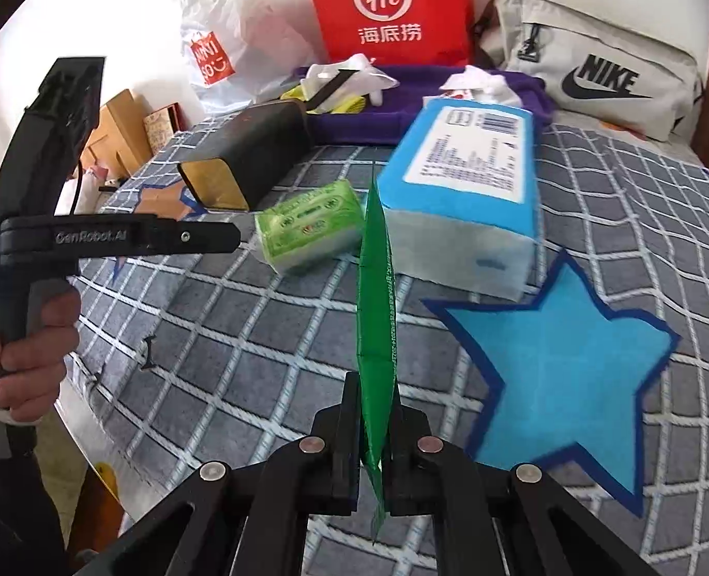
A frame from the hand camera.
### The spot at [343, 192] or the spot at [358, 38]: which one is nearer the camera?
the spot at [343, 192]

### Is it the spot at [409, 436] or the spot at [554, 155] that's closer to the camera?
the spot at [409, 436]

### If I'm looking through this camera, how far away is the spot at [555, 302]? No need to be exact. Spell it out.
sixteen centimetres

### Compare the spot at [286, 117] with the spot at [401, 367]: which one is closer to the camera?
the spot at [401, 367]

